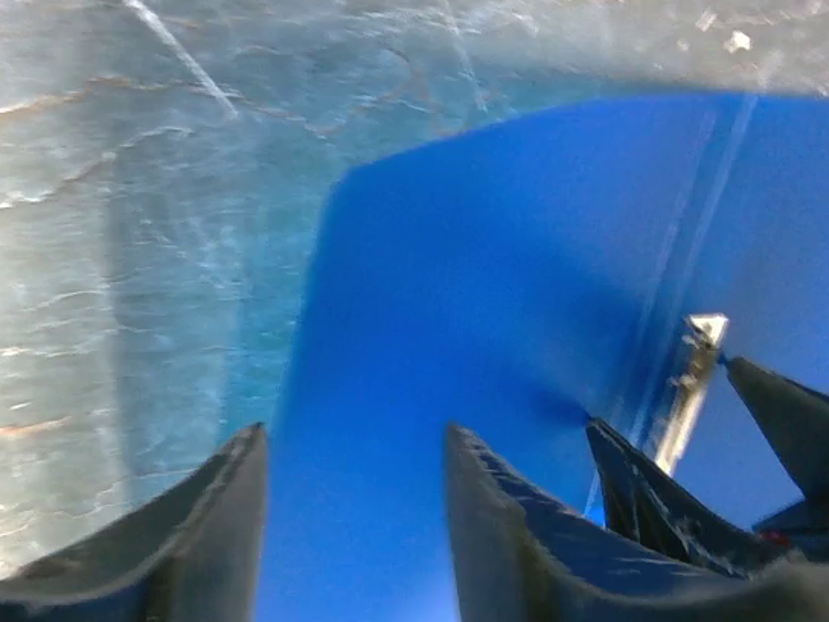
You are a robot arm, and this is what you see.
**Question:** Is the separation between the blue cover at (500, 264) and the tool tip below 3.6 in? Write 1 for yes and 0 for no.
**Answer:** 0

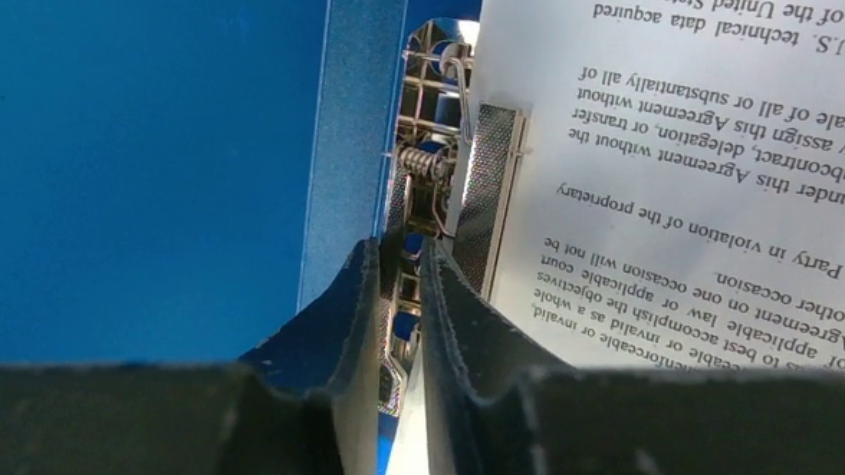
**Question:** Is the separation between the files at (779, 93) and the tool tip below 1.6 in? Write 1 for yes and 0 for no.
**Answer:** 0

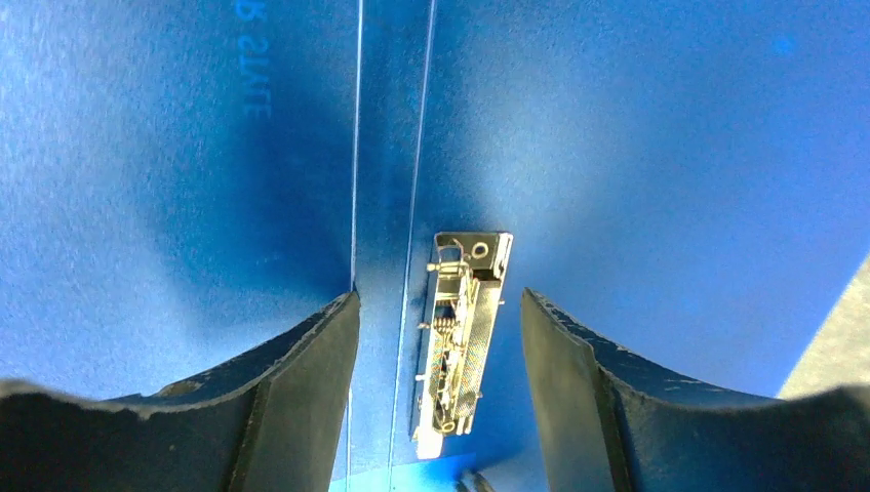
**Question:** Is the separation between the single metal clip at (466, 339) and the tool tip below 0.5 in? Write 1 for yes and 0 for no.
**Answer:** 0

